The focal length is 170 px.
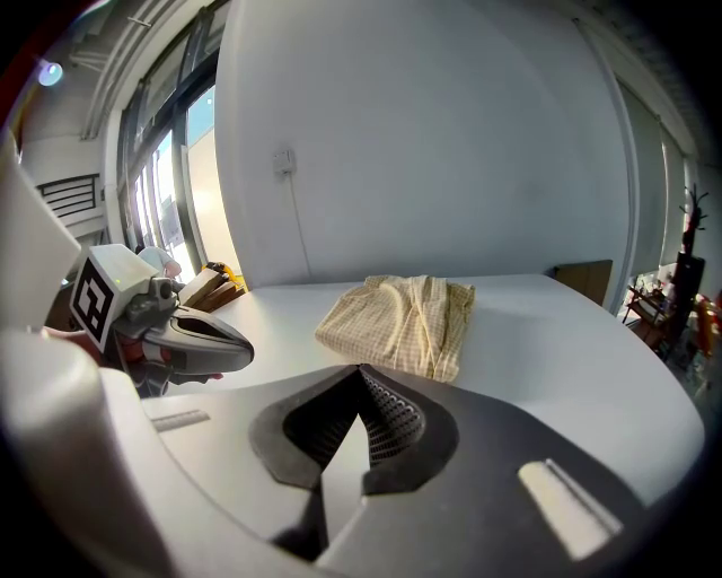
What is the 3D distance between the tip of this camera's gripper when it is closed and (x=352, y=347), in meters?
0.13

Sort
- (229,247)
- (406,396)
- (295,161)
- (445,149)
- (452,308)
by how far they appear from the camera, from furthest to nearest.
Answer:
1. (229,247)
2. (295,161)
3. (445,149)
4. (452,308)
5. (406,396)

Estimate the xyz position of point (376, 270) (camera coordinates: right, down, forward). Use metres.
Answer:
(0.056, -0.050, 0.636)

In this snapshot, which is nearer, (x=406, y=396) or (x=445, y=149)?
(x=406, y=396)

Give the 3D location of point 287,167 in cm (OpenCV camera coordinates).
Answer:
(-28.8, -45.0, 55.7)

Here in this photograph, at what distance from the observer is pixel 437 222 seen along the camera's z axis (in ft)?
1.76

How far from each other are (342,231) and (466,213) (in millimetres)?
446

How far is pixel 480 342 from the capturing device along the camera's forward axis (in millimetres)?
226

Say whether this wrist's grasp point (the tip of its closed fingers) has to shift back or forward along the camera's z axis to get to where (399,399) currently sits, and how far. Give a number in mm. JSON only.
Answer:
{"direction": "back", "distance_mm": 36}

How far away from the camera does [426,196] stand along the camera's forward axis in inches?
20.30

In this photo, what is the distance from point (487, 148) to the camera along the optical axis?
0.41 metres

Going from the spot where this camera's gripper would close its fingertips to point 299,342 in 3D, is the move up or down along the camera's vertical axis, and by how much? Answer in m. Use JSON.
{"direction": "down", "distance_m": 0.066}

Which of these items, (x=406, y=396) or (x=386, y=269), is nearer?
(x=406, y=396)

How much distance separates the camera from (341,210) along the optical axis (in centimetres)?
58.6

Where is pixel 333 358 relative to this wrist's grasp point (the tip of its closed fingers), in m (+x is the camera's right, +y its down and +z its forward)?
(-0.038, 0.066, 0.150)

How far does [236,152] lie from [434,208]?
2.866 ft

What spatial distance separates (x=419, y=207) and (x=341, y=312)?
1.506 feet

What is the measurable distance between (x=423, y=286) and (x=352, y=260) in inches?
15.92

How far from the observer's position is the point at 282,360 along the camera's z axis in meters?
0.27

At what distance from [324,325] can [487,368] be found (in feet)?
0.79

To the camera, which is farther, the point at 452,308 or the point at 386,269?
the point at 386,269

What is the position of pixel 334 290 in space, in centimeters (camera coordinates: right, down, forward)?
(-9.1, 2.4, 57.3)

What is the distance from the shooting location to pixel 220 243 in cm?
112.3

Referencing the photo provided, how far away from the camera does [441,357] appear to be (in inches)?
6.71

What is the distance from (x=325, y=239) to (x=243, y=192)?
45.2 centimetres

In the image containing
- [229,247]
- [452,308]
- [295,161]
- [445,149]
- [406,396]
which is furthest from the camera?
[229,247]

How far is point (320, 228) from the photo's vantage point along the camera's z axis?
627 millimetres
